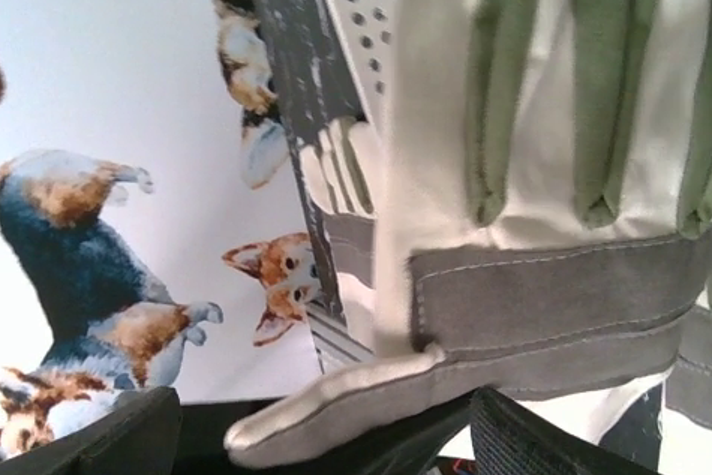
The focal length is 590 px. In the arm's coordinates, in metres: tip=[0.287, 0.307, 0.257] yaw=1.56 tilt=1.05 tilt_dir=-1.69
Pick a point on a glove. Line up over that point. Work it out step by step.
Glove: pixel (562, 203)
Spot straight below the gripper: (543, 301)
Gap right in the image ≈ -0.006 m (measured in the arm's xy plane; from this camera angle, the point appears right of the landing spot)
Gap up in the image ≈ 0.030 m
Image right, in the arm's axes = (cos(yaw), sin(yaw)) = (cos(1.56), sin(1.56)) = (0.011, 1.000)
Image up, in the arm's axes = (-sin(yaw), cos(yaw)) = (-1.000, 0.011)
Move = gap right × image right + gap up × image up = -0.006 × (0.011, 1.000) + 0.030 × (-1.000, 0.011) = (-0.030, -0.006) m
Target = tip + move = (0.287, 0.307) + (-0.030, -0.006) = (0.257, 0.301) m
Length of the move = √((-0.030)² + (-0.006)²) = 0.031 m
Lined up before moving (within 0.02 m)? 0.031 ≥ 0.02, so no
